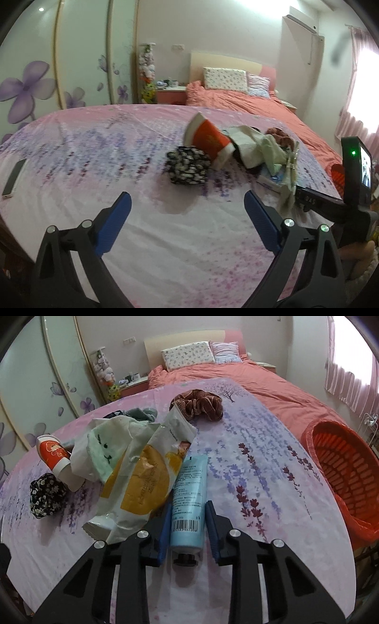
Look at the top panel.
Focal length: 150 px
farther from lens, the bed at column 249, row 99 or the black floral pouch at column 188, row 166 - the bed
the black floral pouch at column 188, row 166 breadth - 6.9 centimeters
